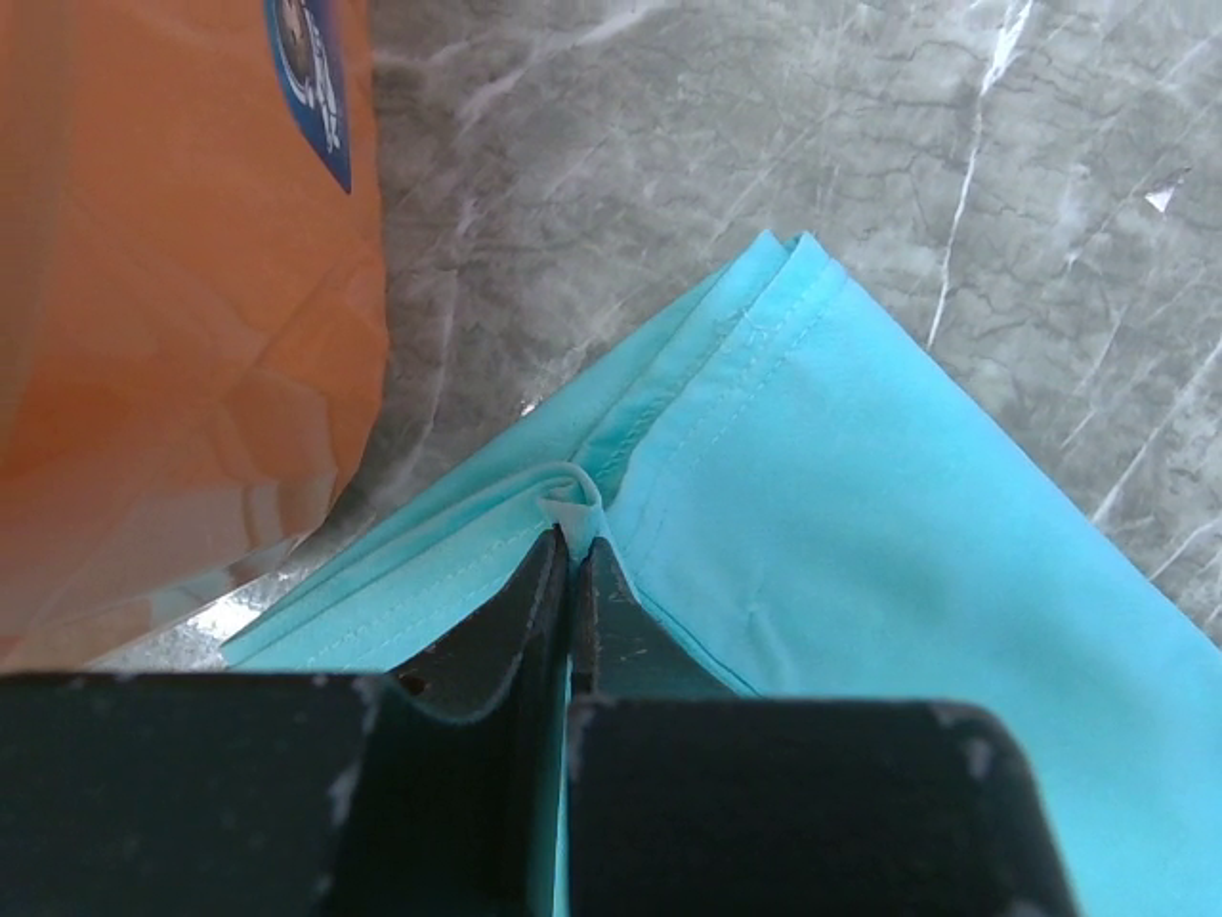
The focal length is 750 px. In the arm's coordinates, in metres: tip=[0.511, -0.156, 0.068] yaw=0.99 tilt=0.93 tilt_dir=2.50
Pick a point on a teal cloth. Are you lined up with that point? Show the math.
Teal cloth: at (812, 507)
Spot straight below the gripper: (572, 538)
Error right in the picture ≈ 0.064 m
Error up in the picture ≈ 0.008 m
Picture right, in the arm's axes = (cos(yaw), sin(yaw)) = (cos(0.99), sin(0.99)) = (0.549, 0.836)
Picture up, in the arm's axes = (-sin(yaw), cos(yaw)) = (-0.836, 0.549)
Move = error right · picture right + error up · picture up = 0.064 · (0.549, 0.836) + 0.008 · (-0.836, 0.549) = (0.028, 0.058) m
New position = tip + move = (0.511, -0.156) + (0.028, 0.058) = (0.539, -0.098) m
Length of the move = √(0.028² + 0.058²) = 0.064 m
Lined up (within 0.02 m)? 0.064 ≥ 0.02, so no
